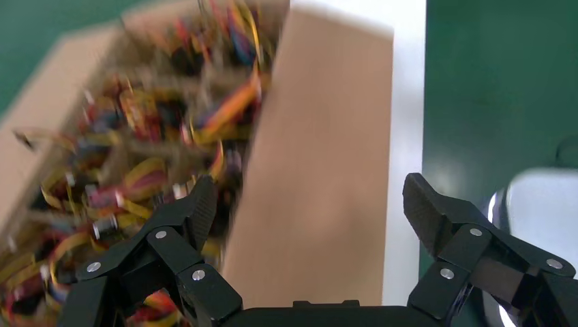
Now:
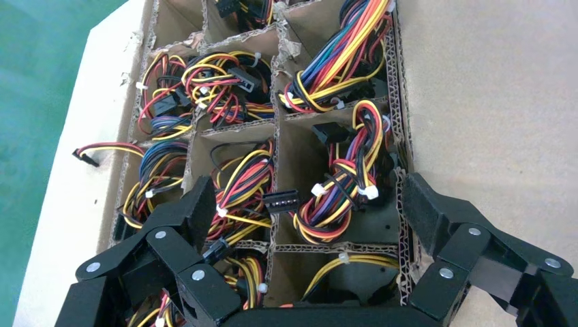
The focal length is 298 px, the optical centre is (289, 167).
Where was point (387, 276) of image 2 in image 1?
hidden
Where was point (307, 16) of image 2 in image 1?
[221, 80]
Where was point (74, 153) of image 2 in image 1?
[14, 131]
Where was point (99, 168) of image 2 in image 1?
[31, 150]
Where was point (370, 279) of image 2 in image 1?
hidden
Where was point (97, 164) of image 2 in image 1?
[31, 146]
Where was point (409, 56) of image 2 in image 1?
[264, 125]
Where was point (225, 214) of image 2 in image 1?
[121, 201]
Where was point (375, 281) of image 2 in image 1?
hidden
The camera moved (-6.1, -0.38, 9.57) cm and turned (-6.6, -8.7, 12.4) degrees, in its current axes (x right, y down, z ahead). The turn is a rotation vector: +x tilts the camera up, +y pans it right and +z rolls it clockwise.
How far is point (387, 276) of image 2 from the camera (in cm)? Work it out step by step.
In image 1: hidden, so can't triangulate
Estimated depth ≈ 24.7 cm
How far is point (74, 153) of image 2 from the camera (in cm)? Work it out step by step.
In image 1: (14, 131)
Lens distortion: small
Without the rotation = (14, 131) rotated by (6.6, 8.7, -12.4) degrees = (81, 152)
Disparity in x = 81 − 74 = 7 px, too small to triangulate
Estimated depth ≈ 27.3 cm
